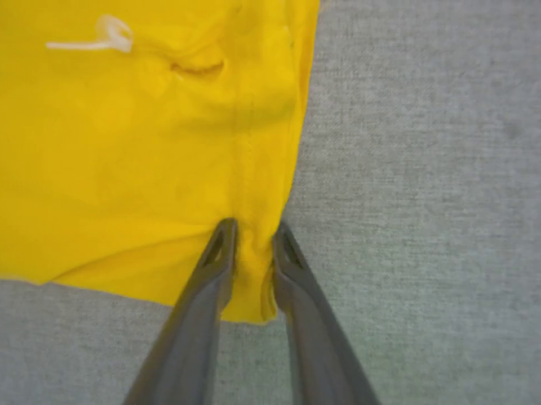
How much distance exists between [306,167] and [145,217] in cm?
5.8

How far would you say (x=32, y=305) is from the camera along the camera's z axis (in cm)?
9.9

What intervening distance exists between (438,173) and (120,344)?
0.128m

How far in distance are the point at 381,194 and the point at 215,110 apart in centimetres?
6.0

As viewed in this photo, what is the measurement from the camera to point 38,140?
0.297 feet

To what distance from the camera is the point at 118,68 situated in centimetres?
8.9

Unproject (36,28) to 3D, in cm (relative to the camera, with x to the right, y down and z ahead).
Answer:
(-8.2, -6.2, 8.6)

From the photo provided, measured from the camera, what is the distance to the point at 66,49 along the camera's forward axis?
8.7 centimetres

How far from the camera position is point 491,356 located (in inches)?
3.85

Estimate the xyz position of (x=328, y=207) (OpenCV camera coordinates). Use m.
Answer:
(0.019, 0.002, 0.093)

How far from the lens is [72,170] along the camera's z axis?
3.60 inches

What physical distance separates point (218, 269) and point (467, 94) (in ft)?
0.314

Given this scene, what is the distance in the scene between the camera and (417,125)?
9.4 cm

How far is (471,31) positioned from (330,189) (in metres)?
0.069

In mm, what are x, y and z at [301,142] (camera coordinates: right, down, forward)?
(10, -20, 92)

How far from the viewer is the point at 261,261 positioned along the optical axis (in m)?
0.093

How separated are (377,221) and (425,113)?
38mm

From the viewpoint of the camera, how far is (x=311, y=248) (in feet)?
0.308
